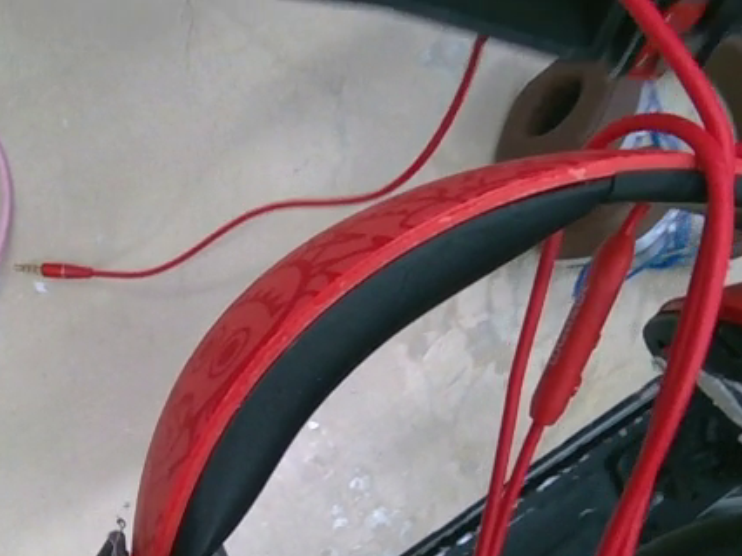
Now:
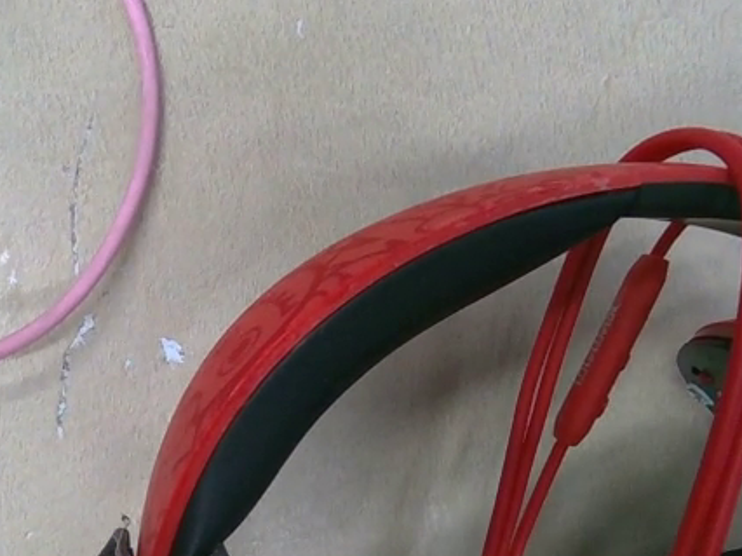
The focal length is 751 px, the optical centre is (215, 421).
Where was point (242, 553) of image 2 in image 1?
[100, 381]
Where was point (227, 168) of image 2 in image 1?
[47, 193]
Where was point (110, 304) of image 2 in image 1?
[5, 269]
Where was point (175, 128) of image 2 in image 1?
[17, 179]
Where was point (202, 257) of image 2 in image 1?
[45, 238]
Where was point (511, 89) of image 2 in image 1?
[171, 133]
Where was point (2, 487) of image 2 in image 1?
out of view
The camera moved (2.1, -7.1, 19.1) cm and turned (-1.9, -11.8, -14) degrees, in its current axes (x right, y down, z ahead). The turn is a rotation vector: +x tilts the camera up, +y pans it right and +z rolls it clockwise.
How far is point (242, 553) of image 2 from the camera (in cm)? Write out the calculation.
In image 1: (100, 381)
Lens distortion: small
Without the rotation = (100, 381) rotated by (1.9, 11.8, 14) degrees = (270, 349)
Disparity in y = 349 − 553 = -204 px
Pixels from centre = 349 − 421 = -72 px
Depth = (focal length × move down − pixels from centre × move ahead) / disparity = (751 × (-7.1) − (-72) × 19.1) / (-204) = (-5332.1 − (-1375.2)) / (-204) = -3956.9 / (-204) = 19.4 cm
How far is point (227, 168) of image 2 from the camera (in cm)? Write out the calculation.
In image 1: (47, 193)
Lens distortion: small
Without the rotation = (47, 193) rotated by (1.9, 11.8, 14) degrees = (264, 155)
Disparity in x = 264 − 227 = 37 px
Pixels from centre = 264 − 215 = 49 px
Depth = (focal length × move right − pixels from centre × move ahead) / disparity = (751 × 2.1 − 49 × 19.1) / 37 = (1577.1 − 935.9) / 37 = 641.2 / 37 = 17.3 cm
